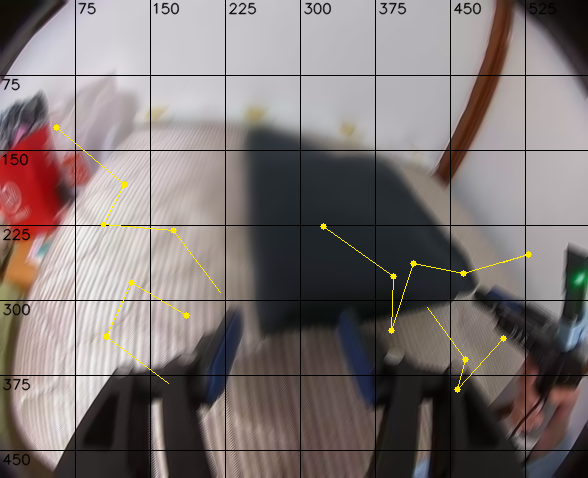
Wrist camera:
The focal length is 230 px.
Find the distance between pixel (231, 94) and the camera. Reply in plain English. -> Roughly 42.9 centimeters from the viewpoint.
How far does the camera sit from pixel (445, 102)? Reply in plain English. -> Approximately 46.8 centimeters.
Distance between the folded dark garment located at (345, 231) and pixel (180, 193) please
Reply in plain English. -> Best guess: 22.3 centimeters.
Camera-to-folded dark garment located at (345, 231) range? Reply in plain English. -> Somewhere near 20.5 centimeters.
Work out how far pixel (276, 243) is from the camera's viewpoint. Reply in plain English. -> Depth: 19.0 centimeters.
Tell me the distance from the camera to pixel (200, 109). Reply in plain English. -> Looks like 41.9 centimeters.
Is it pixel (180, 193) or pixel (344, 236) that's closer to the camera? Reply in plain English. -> Pixel (344, 236), it seems.
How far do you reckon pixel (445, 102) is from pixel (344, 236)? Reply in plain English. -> About 70.1 centimeters, straight-line.
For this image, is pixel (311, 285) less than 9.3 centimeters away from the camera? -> nope
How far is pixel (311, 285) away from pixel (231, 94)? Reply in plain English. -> Approximately 50.6 centimeters.
